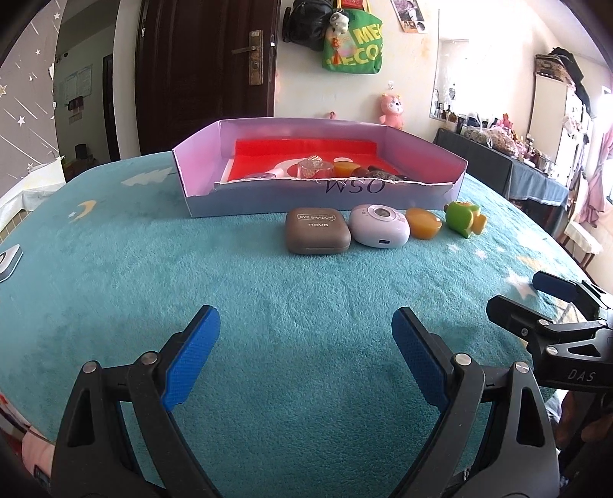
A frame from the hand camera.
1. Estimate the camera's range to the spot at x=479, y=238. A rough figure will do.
Around 21 cm
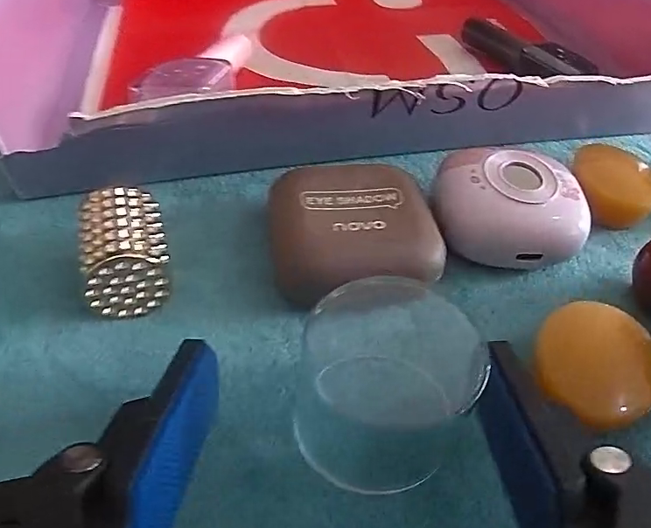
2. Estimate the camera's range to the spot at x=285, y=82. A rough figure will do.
Around 24 cm
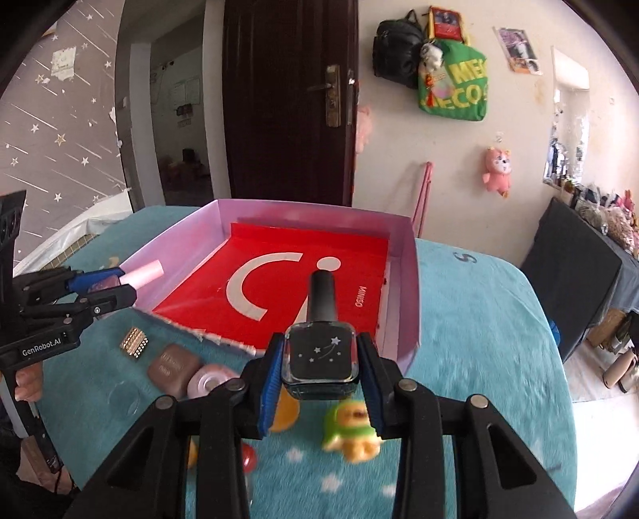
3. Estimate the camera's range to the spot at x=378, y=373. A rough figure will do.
Around 8 cm
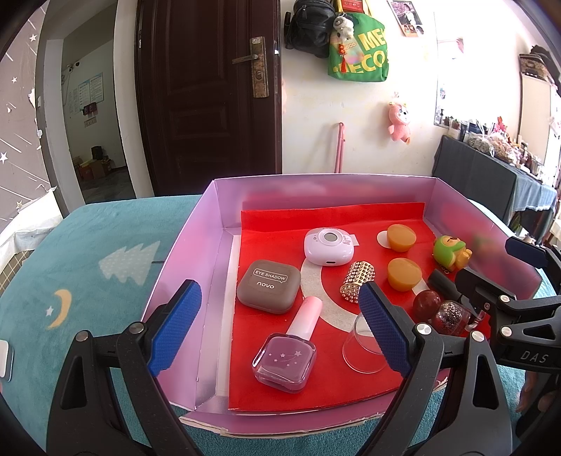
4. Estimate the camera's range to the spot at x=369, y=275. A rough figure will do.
Around 17 cm
